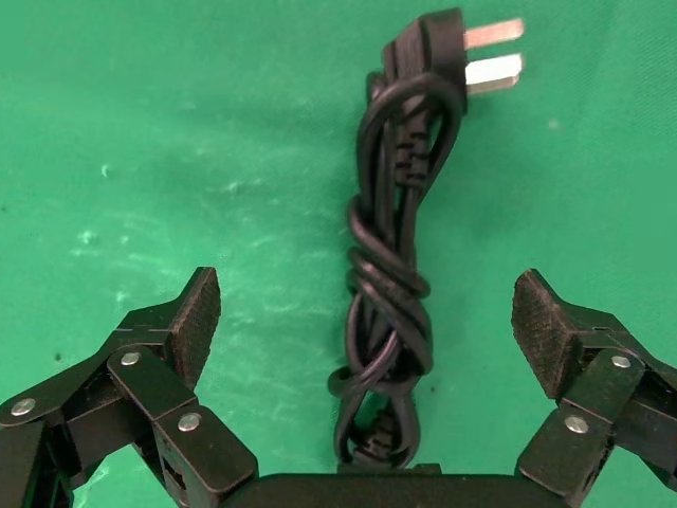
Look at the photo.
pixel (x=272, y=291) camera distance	209mm.
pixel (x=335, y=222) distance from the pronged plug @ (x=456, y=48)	84mm.
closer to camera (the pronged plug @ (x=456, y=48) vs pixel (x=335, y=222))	The pronged plug @ (x=456, y=48).
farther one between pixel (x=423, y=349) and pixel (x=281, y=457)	Pixel (x=281, y=457).
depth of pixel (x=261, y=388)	220mm.
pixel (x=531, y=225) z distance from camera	204mm.
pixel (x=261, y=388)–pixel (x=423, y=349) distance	83mm.
